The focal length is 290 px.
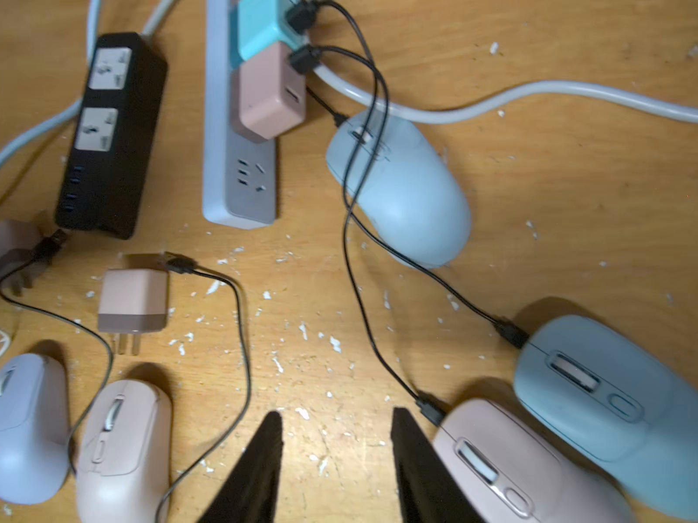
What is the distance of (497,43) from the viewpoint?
20.9 cm

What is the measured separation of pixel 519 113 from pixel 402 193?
10.1 cm

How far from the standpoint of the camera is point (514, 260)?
19.2 centimetres

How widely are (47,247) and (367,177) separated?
28.2cm

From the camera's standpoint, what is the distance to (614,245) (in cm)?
18.4

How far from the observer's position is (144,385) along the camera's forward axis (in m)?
0.204

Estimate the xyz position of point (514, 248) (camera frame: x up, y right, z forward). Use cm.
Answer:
(0.8, 10.4, 19.3)

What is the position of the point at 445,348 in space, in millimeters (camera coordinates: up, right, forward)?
(-52, 61, 193)

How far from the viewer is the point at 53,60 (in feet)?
0.924

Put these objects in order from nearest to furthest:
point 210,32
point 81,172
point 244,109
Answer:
point 244,109, point 210,32, point 81,172

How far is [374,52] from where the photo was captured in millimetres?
224

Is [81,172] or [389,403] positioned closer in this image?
[389,403]

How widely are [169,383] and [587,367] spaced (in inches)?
10.67

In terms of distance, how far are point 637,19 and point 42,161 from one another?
0.493m

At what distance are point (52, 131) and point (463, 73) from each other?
38.1 cm

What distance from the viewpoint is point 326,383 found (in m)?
0.201

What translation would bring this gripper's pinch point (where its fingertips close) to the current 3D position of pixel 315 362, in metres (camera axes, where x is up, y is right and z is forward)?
(-0.016, -0.023, 0.109)

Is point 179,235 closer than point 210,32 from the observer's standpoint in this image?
No

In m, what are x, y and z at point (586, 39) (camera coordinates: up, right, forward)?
(0.135, 0.153, 0.200)

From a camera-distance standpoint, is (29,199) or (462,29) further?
(29,199)

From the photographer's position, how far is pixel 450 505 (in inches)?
2.64

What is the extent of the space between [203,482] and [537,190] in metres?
0.296

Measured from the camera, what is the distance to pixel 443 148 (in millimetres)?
207

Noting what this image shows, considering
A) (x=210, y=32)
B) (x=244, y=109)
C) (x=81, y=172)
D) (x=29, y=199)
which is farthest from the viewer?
(x=29, y=199)

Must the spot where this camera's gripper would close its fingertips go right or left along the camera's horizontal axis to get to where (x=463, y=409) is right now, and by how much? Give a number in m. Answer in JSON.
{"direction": "right", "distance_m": 0.066}

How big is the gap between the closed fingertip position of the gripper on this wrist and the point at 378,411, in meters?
0.109

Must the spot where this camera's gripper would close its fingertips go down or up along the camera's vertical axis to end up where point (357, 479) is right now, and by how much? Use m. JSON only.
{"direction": "down", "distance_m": 0.081}
